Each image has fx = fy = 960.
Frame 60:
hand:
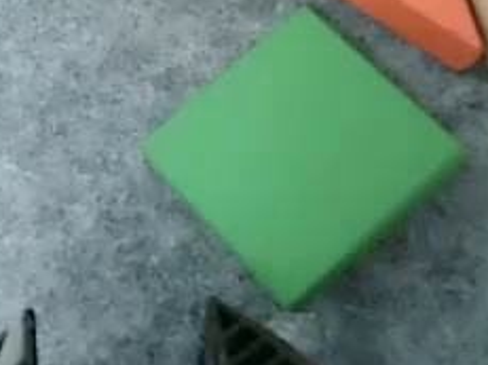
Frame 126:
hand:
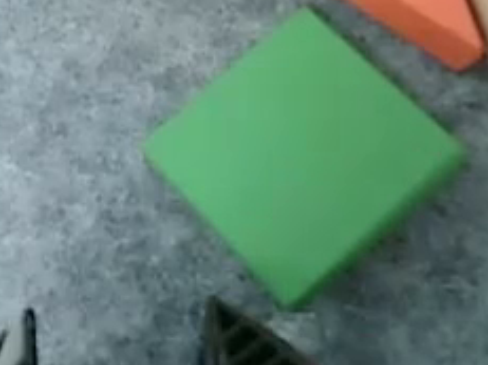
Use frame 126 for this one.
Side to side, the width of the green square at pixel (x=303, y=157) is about 3 centimeters.
